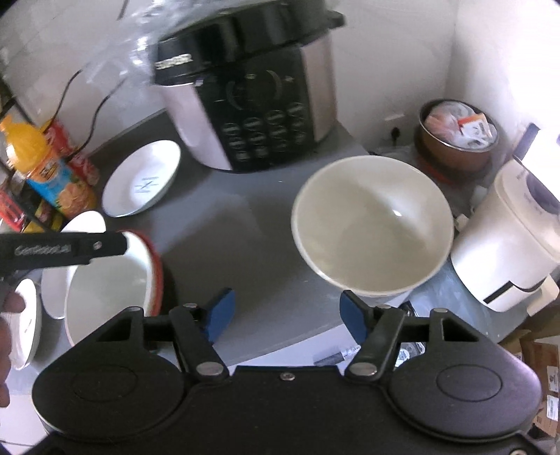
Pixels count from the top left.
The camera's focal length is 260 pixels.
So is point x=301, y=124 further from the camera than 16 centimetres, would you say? Yes
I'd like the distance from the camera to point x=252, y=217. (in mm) It's roughly 358 millimetres from the lens.
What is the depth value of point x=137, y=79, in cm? Approximately 21.4 centimetres.
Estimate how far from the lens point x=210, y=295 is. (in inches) It's 12.1 inches away.
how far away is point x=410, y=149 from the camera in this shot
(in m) Around 0.698 metres.
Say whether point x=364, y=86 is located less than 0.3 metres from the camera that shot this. No
